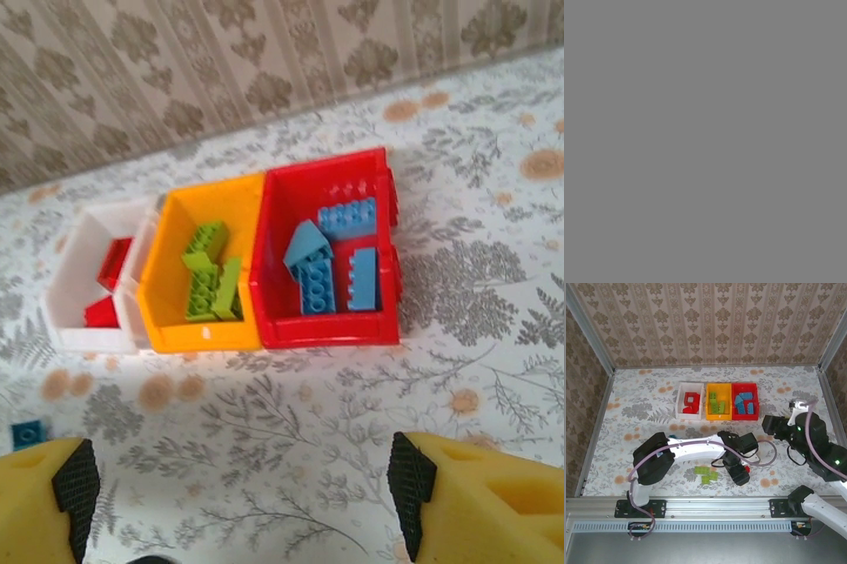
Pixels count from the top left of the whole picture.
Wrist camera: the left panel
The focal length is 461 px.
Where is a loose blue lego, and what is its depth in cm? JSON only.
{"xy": [28, 432], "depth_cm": 49.2}
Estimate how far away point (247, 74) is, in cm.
63.0
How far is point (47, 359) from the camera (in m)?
0.573
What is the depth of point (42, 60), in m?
0.656
